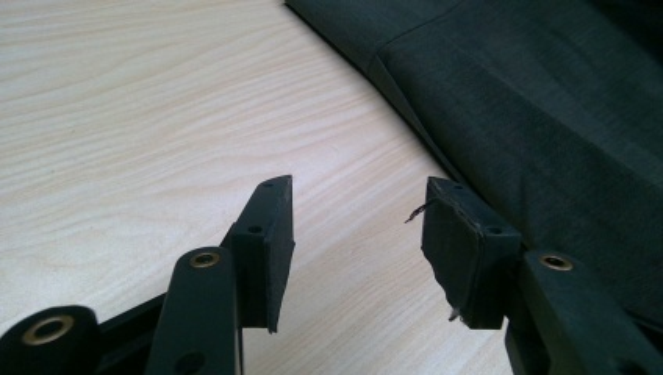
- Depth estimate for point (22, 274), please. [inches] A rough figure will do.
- 6 inches
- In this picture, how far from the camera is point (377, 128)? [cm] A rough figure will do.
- 23 centimeters
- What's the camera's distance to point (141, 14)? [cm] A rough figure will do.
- 25 centimeters
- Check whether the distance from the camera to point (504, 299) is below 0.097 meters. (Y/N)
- Y
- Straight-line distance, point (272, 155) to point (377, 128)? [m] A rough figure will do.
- 0.08 meters
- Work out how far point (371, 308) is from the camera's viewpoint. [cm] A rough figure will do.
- 16 centimeters
